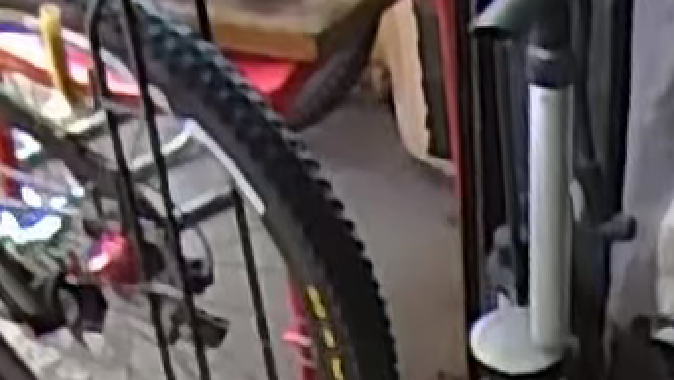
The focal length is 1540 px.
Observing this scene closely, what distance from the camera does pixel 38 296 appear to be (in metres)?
1.429

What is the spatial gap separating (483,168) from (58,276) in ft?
1.418

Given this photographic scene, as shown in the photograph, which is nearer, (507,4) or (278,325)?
(507,4)

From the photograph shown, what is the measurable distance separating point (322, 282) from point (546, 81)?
0.245 m

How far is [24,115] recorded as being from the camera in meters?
1.587

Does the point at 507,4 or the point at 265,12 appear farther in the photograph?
the point at 265,12

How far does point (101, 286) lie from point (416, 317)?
53.3cm

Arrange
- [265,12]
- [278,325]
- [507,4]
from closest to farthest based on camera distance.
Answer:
[507,4] → [278,325] → [265,12]

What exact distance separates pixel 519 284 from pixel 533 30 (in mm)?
498

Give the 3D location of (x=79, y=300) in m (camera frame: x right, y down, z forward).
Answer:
(-0.241, 0.104, 1.454)

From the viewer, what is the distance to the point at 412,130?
90.16 inches

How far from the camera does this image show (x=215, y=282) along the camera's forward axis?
1.460 metres

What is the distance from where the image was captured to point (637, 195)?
145.3 cm

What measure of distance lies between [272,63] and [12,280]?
1.243 feet

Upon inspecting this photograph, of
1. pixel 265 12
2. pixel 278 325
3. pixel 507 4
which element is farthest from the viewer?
pixel 265 12

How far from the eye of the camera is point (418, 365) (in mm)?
1832

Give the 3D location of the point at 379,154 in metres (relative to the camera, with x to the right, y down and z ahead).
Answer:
(0.063, -0.052, 2.278)

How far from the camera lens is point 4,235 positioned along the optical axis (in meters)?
1.460

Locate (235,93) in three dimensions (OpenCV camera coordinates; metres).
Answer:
(-0.082, -0.078, 1.262)

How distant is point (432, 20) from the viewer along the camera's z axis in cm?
209.1

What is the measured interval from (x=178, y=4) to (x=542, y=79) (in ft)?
1.716

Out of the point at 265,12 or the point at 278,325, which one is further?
the point at 265,12

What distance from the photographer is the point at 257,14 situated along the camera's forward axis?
1670mm
